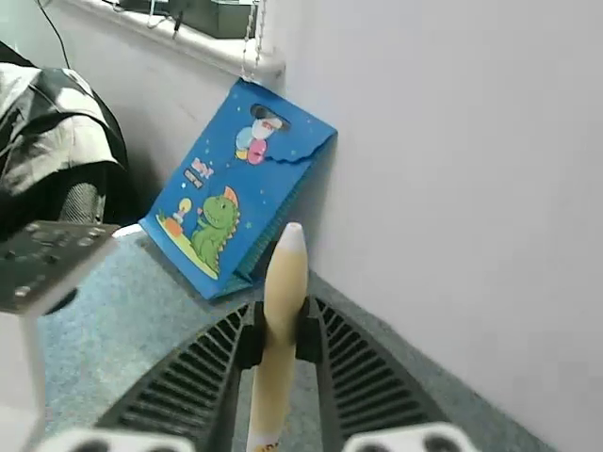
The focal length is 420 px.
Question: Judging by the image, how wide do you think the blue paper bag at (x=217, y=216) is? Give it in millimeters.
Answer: 263 millimeters

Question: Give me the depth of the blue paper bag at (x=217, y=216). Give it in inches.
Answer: 22.1 inches

